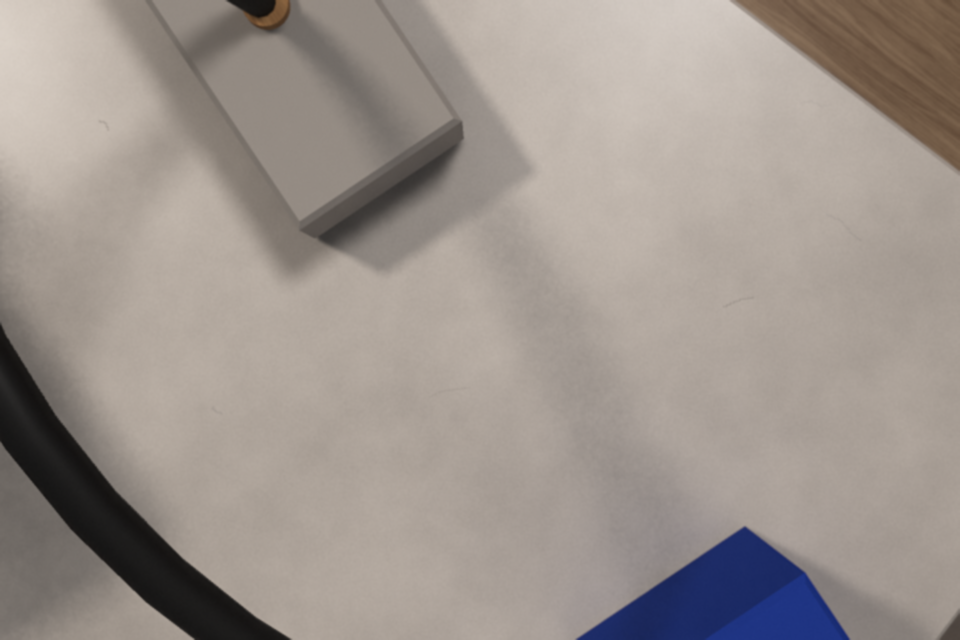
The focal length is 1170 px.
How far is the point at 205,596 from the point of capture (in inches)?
8.32

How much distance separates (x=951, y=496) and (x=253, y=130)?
0.27 metres

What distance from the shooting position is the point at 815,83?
408 mm

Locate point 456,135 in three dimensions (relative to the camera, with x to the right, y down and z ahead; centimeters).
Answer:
(-0.8, -6.1, 38.9)

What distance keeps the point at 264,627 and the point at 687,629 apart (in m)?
0.17

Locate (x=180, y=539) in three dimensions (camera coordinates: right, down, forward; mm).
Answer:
(-104, 76, 407)

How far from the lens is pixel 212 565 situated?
0.41m

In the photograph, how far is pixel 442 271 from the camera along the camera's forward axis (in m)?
0.41

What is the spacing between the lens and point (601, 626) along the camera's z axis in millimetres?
401

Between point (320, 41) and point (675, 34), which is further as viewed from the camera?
point (675, 34)

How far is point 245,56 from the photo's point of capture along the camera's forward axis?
1.207 ft

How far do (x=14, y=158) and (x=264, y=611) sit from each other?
18.0 cm

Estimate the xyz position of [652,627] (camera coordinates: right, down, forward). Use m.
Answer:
(0.054, 0.097, 0.367)

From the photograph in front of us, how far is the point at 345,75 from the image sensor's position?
14.49 inches

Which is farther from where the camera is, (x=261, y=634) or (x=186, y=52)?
(x=186, y=52)

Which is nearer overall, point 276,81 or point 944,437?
point 276,81

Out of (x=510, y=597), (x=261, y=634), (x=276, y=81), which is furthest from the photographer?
(x=510, y=597)

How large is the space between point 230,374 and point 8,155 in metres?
0.11

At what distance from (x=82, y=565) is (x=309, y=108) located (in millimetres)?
179

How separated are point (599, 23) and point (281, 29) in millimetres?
112

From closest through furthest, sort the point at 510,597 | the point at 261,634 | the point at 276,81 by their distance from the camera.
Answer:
1. the point at 261,634
2. the point at 276,81
3. the point at 510,597

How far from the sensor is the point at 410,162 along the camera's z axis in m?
0.38

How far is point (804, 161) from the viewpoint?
0.41 meters
